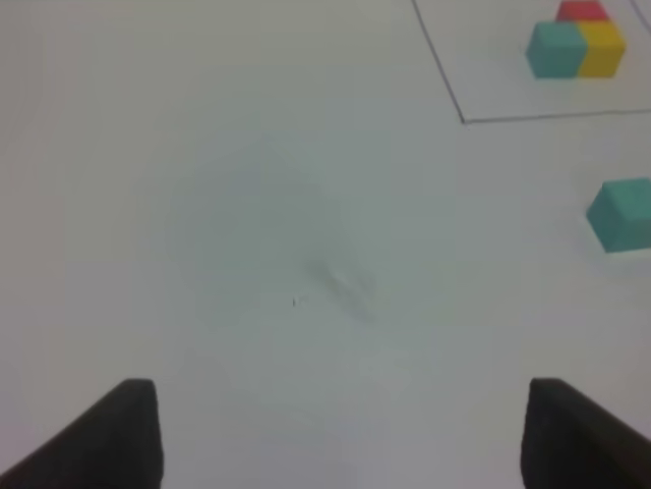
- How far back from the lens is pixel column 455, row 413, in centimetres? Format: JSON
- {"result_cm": 39.1}
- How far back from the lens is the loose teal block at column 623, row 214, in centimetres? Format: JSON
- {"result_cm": 45.4}
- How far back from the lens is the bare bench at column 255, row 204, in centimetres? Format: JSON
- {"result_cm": 49.3}
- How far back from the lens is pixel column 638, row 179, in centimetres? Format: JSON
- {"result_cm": 46.9}
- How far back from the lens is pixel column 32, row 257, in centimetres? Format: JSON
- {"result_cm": 45.4}
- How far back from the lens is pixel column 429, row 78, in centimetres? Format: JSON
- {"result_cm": 60.0}
